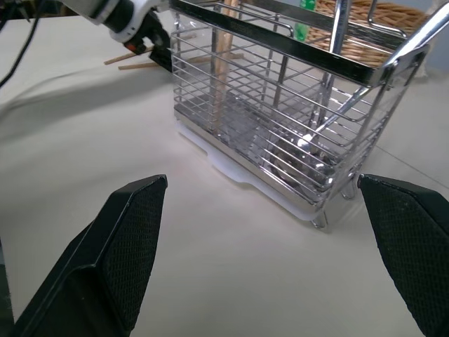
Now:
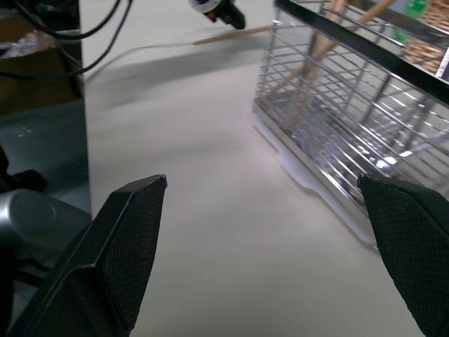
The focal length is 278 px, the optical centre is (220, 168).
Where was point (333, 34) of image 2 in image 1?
[231, 27]
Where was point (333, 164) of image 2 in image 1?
[261, 154]
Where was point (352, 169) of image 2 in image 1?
[276, 154]
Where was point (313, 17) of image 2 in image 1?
[209, 14]
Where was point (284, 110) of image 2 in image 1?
[205, 112]
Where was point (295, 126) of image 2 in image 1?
[218, 124]
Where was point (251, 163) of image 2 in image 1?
[183, 170]
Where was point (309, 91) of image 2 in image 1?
[223, 88]
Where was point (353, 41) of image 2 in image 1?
[249, 30]
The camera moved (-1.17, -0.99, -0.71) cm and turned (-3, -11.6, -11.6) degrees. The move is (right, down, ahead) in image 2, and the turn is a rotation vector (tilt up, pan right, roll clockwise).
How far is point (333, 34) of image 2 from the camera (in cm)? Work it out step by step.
Same point in image 1: (231, 27)
Lens distortion: small
Corrected for the turn = (231, 27) rotated by (3, 11.6, 11.6) degrees = (322, 13)
Disparity in y = 13 - 34 = -21 px
Pixels from centre = 13 - 168 = -155 px
Depth = (focal length · move down - pixels from centre · move ahead) / disparity = (278 · (-0.99) - (-155) · (-0.71)) / (-21) = (-275.22 - 110.05) / (-21) = -385.27 / (-21) = 18.3 cm
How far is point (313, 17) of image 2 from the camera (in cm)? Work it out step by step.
Same point in image 1: (209, 14)
Lens distortion: small
Corrected for the turn = (209, 14) rotated by (3, 11.6, 11.6) degrees = (301, -3)
Disparity in y = -3 - 17 = -20 px
Pixels from centre = -3 - 168 = -171 px
Depth = (focal length · move down - pixels from centre · move ahead) / disparity = (278 · (-0.99) - (-171) · (-0.71)) / (-20) = (-275.22 - 121.41) / (-20) = -396.63 / (-20) = 19.8 cm
